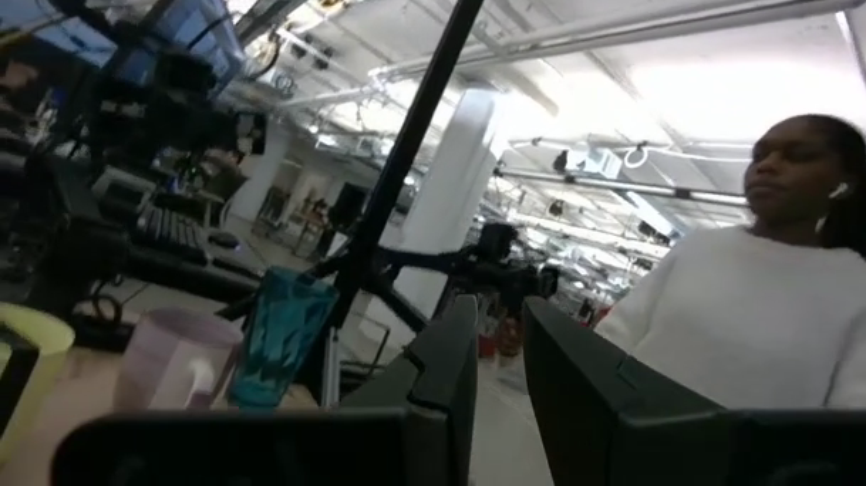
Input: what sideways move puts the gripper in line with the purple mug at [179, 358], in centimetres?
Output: 24.8 cm to the left.
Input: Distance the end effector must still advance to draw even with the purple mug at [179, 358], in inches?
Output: Approximately 9.1 in.
